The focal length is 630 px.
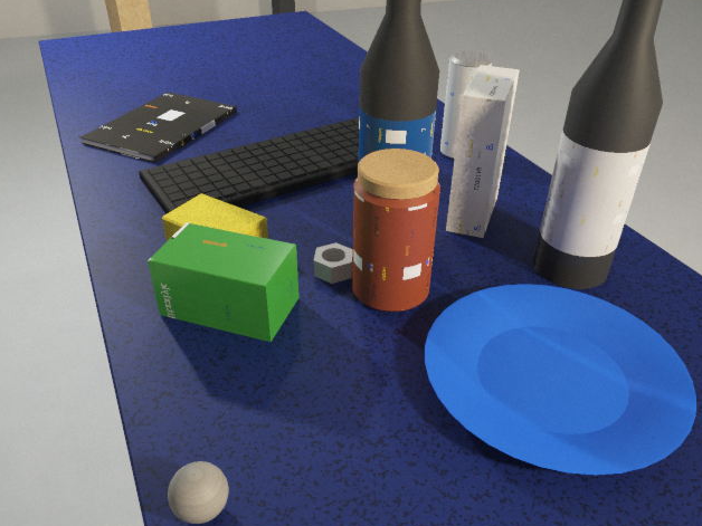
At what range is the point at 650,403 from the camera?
0.500 meters

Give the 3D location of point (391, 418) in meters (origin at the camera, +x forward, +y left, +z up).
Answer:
(0.497, -0.033, -0.124)

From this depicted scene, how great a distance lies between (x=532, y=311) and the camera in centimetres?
59.1

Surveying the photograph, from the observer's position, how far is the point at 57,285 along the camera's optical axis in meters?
1.646

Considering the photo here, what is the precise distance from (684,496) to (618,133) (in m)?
0.291

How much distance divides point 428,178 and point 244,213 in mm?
231

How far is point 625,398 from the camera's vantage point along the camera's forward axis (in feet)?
1.680

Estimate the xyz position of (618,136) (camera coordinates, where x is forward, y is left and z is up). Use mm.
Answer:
(538, -228, 107)

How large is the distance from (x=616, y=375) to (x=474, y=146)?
0.264m

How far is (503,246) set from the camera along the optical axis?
69.6 cm

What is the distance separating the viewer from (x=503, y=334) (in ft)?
1.879

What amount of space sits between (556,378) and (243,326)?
10.86 inches

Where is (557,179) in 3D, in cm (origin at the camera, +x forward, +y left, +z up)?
(59.7, -19.5, 7.9)

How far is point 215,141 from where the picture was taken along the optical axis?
35.64 inches

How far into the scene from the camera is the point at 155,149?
86.1 cm

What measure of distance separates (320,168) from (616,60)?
0.387 metres

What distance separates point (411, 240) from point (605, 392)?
20.4 centimetres

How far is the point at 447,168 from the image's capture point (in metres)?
0.845
